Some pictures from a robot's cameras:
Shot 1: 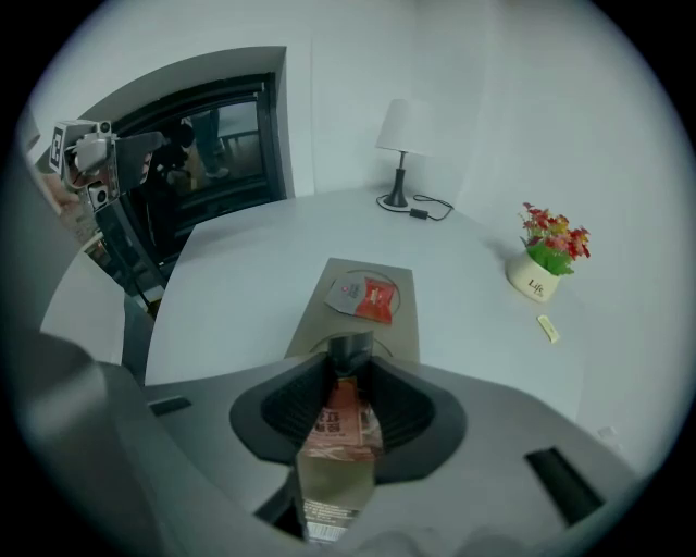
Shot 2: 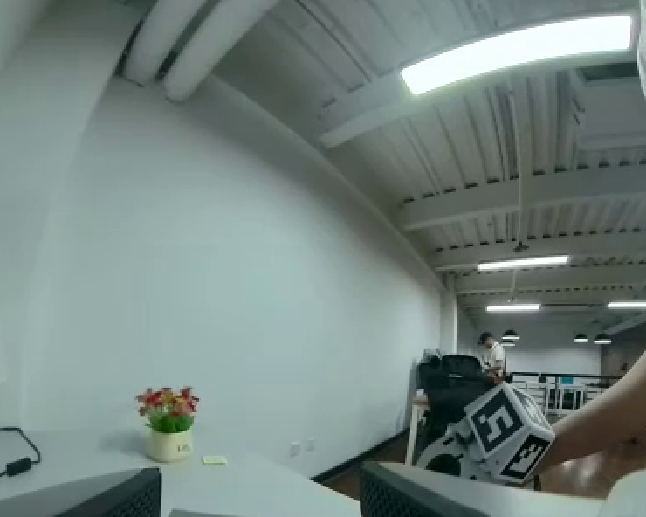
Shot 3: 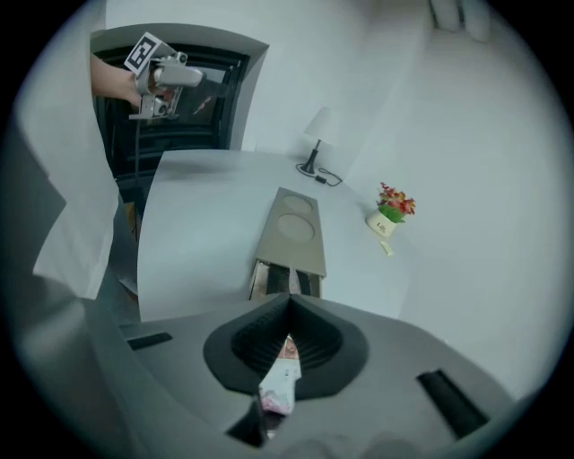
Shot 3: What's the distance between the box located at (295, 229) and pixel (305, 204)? Just about 10.2cm.
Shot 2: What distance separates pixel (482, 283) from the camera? Maybe 436.4cm.
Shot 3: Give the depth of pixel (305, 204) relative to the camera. That's 33.8cm.
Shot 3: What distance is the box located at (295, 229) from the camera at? It's 26.2cm away.
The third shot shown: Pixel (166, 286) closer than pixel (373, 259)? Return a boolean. true
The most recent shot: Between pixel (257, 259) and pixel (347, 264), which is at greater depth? It would be pixel (347, 264).
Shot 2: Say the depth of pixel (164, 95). Around 122.9cm.
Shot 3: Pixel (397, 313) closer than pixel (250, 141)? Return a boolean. true
